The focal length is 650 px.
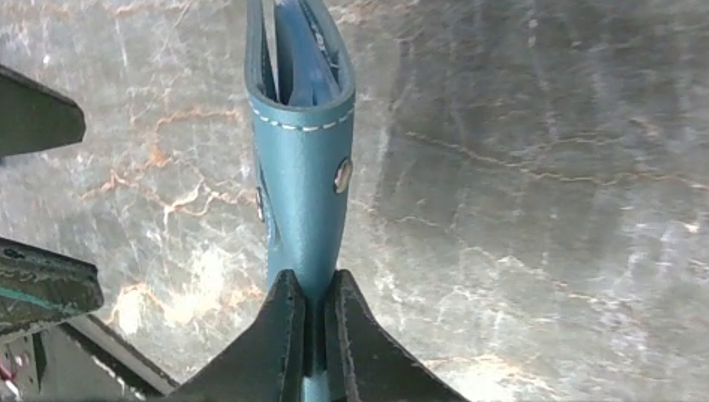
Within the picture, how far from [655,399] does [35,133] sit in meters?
0.201

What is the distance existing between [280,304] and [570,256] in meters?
0.112

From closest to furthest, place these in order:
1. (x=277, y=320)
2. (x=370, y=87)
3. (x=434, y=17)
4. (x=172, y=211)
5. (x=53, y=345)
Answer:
(x=277, y=320) → (x=434, y=17) → (x=370, y=87) → (x=172, y=211) → (x=53, y=345)

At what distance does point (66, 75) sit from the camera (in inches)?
13.83

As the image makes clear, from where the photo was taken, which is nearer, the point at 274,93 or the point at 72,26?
the point at 274,93

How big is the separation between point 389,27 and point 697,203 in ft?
0.347

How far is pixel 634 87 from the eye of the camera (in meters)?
0.172

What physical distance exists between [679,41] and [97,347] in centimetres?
39.1

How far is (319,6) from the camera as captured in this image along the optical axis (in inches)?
5.64

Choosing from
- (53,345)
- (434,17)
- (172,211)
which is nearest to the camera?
(434,17)

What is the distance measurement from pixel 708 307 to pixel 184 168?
22.3cm

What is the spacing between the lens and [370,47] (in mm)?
222

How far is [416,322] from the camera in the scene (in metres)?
0.242

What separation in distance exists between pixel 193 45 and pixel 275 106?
18.7 cm

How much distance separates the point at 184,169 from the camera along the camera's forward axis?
0.306 meters

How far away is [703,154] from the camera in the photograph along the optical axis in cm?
16.7

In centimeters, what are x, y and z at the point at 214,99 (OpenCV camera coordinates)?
(-6.1, -4.4, 27.9)

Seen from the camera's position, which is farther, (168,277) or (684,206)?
(168,277)

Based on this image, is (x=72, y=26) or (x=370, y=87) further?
(x=72, y=26)

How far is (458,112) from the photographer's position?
0.680 ft

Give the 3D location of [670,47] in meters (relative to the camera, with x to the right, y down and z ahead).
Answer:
(0.079, -0.038, 0.165)

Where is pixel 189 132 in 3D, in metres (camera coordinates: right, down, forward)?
(-0.077, -0.032, 0.297)

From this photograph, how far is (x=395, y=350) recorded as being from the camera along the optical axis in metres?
0.096
